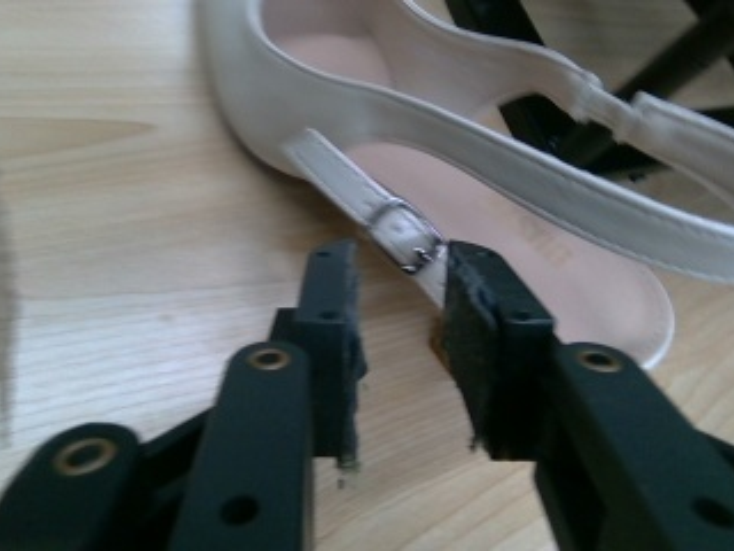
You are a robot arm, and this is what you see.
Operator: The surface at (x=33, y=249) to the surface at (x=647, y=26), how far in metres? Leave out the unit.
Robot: 0.380
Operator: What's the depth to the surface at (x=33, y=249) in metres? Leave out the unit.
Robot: 0.144
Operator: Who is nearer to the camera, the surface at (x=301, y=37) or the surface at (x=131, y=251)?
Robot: surface at (x=131, y=251)
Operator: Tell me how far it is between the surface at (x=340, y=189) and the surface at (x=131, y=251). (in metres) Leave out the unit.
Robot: 0.074
